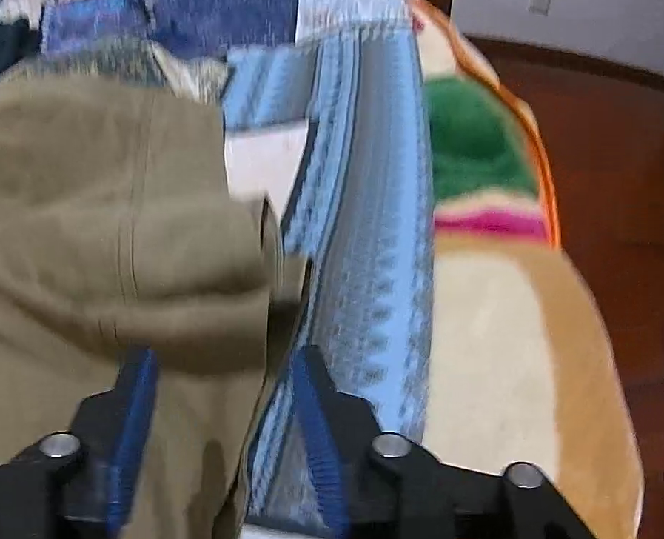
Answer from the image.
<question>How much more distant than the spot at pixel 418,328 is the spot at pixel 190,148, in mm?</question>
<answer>Estimated 126 millimetres.</answer>
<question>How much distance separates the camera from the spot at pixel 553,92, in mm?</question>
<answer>Around 1424 millimetres.</answer>
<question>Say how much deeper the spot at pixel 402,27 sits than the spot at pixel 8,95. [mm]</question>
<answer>My estimate is 149 millimetres.</answer>
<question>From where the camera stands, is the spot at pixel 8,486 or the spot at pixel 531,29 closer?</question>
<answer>The spot at pixel 8,486 is closest.</answer>
